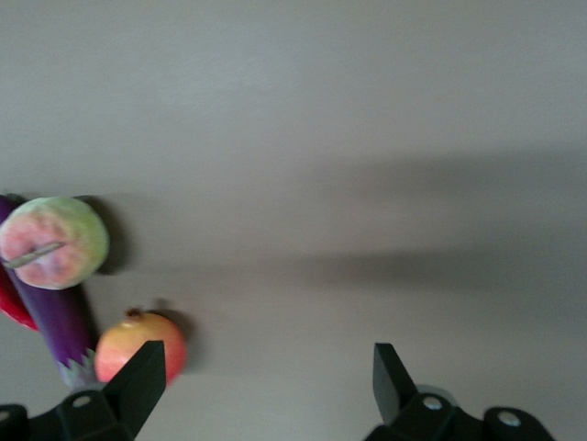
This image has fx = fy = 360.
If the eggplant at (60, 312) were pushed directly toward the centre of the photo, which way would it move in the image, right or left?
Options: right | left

right

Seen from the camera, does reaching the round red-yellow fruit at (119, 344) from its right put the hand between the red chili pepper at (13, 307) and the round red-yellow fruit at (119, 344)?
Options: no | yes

no

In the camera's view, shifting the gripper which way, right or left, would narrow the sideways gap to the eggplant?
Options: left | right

left

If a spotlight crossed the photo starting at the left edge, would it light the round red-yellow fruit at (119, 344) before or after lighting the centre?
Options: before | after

before

